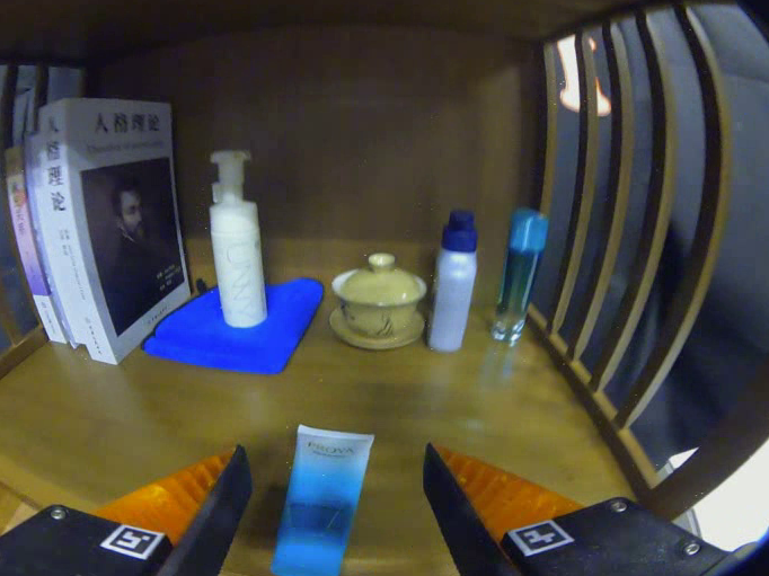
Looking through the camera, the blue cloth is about 29.7 centimetres away.
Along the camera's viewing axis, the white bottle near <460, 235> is 26.7 centimetres out.
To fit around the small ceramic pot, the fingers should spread 6.5 centimetres.
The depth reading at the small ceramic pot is 29.2 centimetres.
